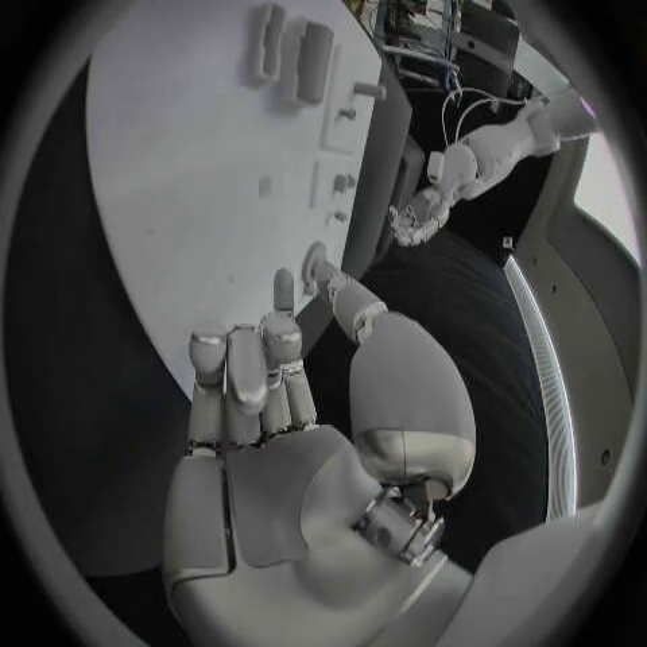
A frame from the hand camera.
**I'm trying to figure out if the spot at [307, 183] or the spot at [169, 241] is closer to the camera. Which? Use a full sentence.**
Between the spot at [307, 183] and the spot at [169, 241], the one that comes first in depth is the spot at [169, 241].

**What's the camera depth reading for the spot at [332, 251]? A rough figure will do. Use a full sentence.**
The spot at [332, 251] appears at a camera distance of 36 centimeters.

**Depth estimate for the spot at [467, 314], please. A rough figure will do. Use a full sentence.**
Measured from the camera, the spot at [467, 314] is 114 centimeters away.

**From the camera's point of view, which is nearer: the spot at [453, 290] or the spot at [192, 185]? Use a full sentence.**
Looking at the spot at [453, 290] and the spot at [192, 185], what sits nearer the lens is the spot at [192, 185].

